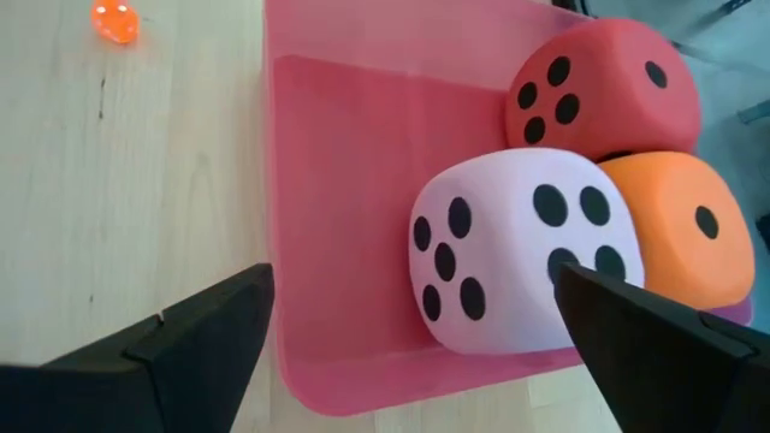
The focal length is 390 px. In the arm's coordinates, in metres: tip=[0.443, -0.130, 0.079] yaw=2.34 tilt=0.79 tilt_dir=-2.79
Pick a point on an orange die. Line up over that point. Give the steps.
Orange die: at (682, 205)
Going straight down, the gripper lands at: (330, 314)
Offset right in the image ~ 0.152 m
Offset up in the image ~ 0.051 m
Image right, in the arm's axes = (cos(yaw), sin(yaw)) = (cos(2.34), sin(2.34)) = (-0.696, 0.718)
Image up, in the arm's axes = (-sin(yaw), cos(yaw)) = (-0.718, -0.696)
Move = offset right * image right + offset up * image up = 0.152 * (-0.696, 0.718) + 0.051 * (-0.718, -0.696) = (-0.142, 0.074) m
New position = tip + move = (0.443, -0.130) + (-0.142, 0.074) = (0.301, -0.056) m
Distance to move = sqrt((-0.142)**2 + 0.074**2) = 0.160 m
Lined up already (within 0.02 m)? 0.160 >= 0.02, so no
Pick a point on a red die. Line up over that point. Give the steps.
Red die: at (603, 101)
Going straight down, the gripper lands at: (330, 314)
Offset right in the image ~ 0.124 m
Offset up in the image ~ 0.110 m
Image right, in the arm's axes = (cos(yaw), sin(yaw)) = (cos(2.34), sin(2.34)) = (-0.696, 0.718)
Image up, in the arm's axes = (-sin(yaw), cos(yaw)) = (-0.718, -0.696)
Move = offset right * image right + offset up * image up = 0.124 * (-0.696, 0.718) + 0.110 * (-0.718, -0.696) = (-0.165, 0.012) m
New position = tip + move = (0.443, -0.130) + (-0.165, 0.012) = (0.278, -0.118) m
Distance to move = sqrt((-0.165)**2 + 0.012**2) = 0.165 m
Lined up already (within 0.02 m)? 0.165 >= 0.02, so no
